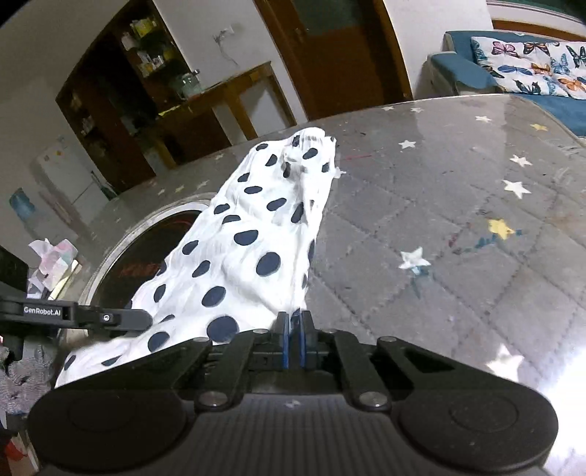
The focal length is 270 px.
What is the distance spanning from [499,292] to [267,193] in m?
0.251

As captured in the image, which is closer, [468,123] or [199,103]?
[468,123]

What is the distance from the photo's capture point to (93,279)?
0.392 metres

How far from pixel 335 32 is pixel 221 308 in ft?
7.652

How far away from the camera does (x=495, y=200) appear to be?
18.3 centimetres

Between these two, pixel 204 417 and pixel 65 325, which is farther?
pixel 65 325

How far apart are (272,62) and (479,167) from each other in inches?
84.01

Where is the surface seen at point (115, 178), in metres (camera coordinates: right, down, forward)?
(-2.615, -1.109, 3.257)

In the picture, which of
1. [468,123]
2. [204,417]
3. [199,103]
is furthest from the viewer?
[199,103]

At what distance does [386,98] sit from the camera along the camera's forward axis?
6.275ft

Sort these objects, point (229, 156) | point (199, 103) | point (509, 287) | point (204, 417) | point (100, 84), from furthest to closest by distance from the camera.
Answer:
point (100, 84), point (199, 103), point (229, 156), point (509, 287), point (204, 417)

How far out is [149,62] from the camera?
1.999 m

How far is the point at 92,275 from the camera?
0.411 metres

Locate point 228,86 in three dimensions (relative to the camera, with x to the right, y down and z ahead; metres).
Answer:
(-0.360, -0.933, 1.271)

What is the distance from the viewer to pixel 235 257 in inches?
9.10

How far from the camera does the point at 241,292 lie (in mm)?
199

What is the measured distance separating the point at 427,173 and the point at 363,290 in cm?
15.1

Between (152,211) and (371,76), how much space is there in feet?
6.941

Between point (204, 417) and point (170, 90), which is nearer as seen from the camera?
point (204, 417)

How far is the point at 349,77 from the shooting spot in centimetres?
186.6

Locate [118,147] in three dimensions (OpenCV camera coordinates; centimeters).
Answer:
(-234.2, -143.4, 286.4)

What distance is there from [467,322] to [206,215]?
29.6cm

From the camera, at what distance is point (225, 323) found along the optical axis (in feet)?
0.562
